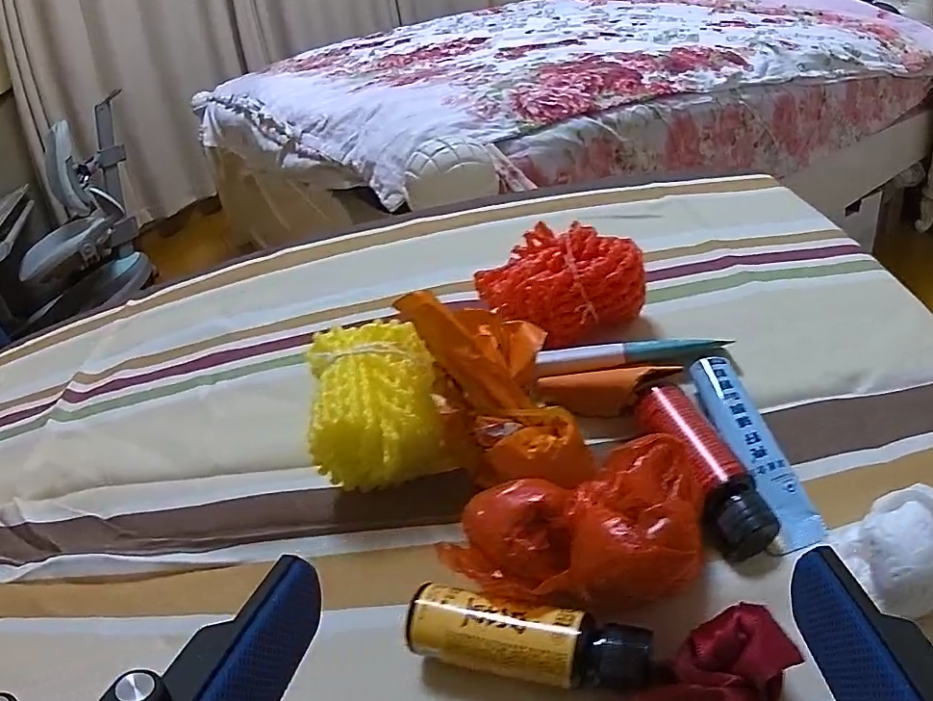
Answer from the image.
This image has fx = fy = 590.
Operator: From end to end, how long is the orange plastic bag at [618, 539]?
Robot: around 6.9 cm
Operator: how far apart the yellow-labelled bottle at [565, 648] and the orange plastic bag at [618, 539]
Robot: around 3.4 cm
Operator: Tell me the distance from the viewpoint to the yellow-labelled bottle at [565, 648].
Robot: around 15.3 cm
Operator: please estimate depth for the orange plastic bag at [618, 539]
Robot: around 15.7 cm
